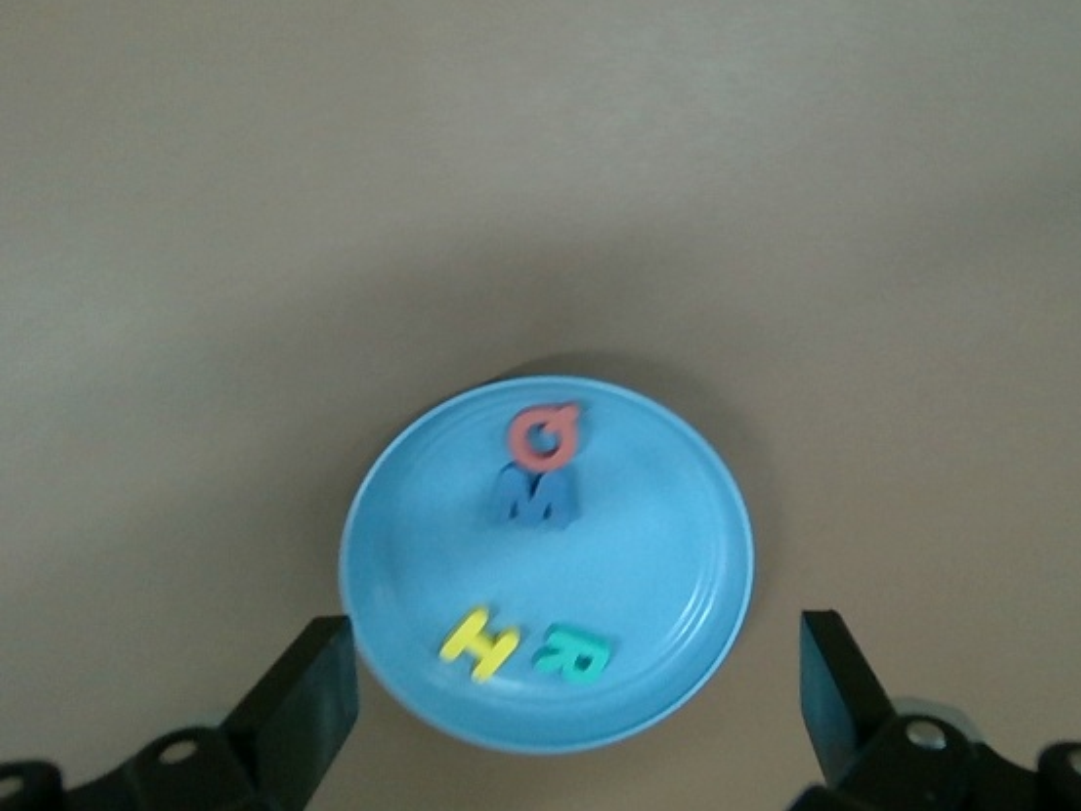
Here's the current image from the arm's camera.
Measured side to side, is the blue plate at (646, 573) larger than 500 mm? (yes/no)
no
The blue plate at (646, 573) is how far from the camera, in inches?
It's roughly 15.4 in from the lens.
